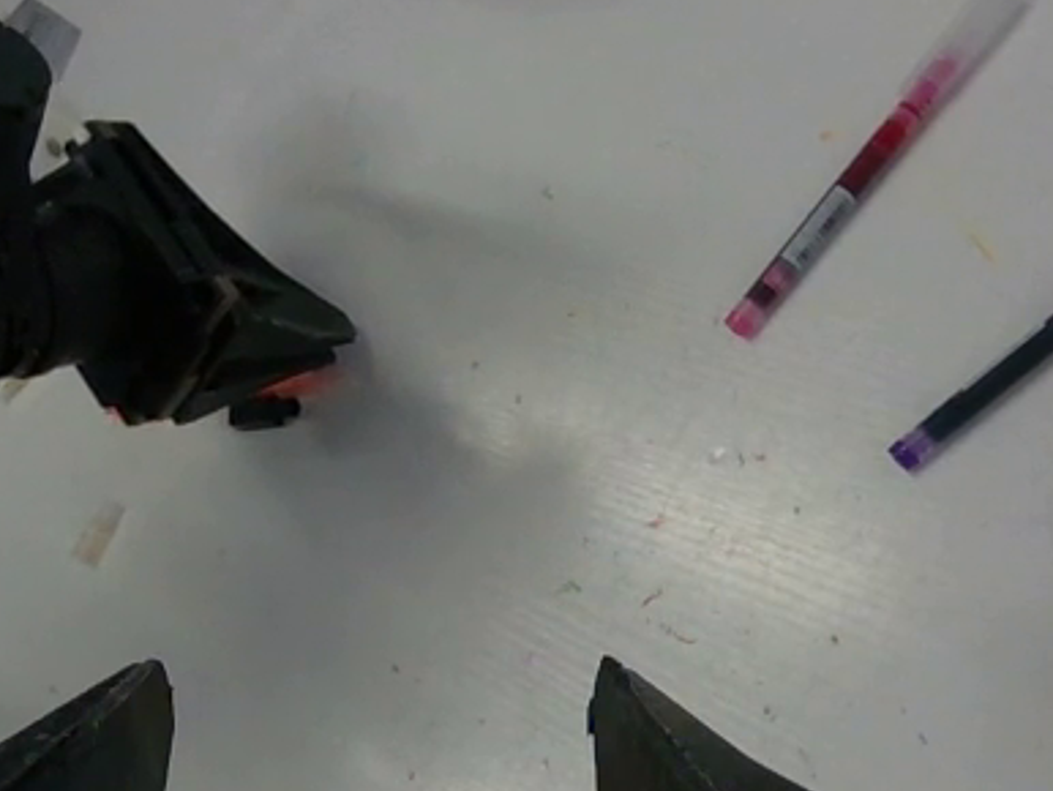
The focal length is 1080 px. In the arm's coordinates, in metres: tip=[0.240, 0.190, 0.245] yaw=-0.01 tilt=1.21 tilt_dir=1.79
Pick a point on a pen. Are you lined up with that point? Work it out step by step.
Pen: pixel (997, 9)
Going straight down, the gripper lands at: (786, 781)
Error right in the image ≈ 0.094 m
Error up in the image ≈ 0.252 m
Image right, in the arm's axes = (cos(yaw), sin(yaw)) = (cos(-0.01), sin(-0.01)) = (1.000, -0.010)
Image up, in the arm's axes = (-sin(yaw), cos(yaw)) = (0.010, 1.000)
Move = error right * image right + error up * image up = 0.094 * (1.000, -0.010) + 0.252 * (0.010, 1.000) = (0.097, 0.251) m
Target = tip + move = (0.240, 0.190) + (0.097, 0.251) = (0.337, 0.441) m
Length of the move = sqrt(0.097^2 + 0.251^2) = 0.269 m
Lined up (within 0.02 m)? 0.269 >= 0.02, so no
